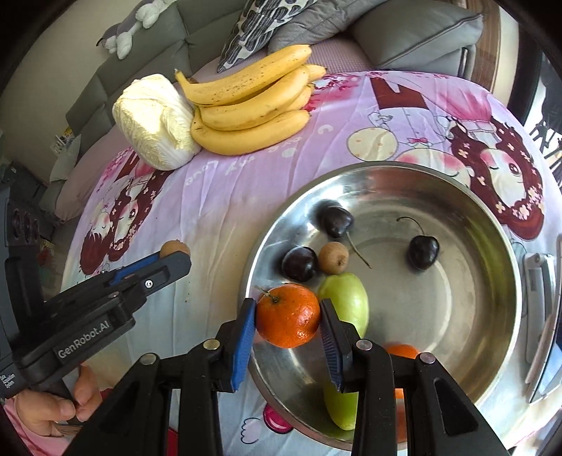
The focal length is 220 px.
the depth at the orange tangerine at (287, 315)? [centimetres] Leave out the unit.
10.4
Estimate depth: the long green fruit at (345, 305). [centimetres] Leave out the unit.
13.4
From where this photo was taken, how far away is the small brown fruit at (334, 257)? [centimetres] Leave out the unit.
16.2
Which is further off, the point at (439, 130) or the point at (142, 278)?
point at (439, 130)
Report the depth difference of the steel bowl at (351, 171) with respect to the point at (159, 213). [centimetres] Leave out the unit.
-10.8
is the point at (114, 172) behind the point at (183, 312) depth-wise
yes
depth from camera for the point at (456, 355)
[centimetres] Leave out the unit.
11.6
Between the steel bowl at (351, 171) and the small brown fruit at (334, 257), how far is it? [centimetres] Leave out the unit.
7.8
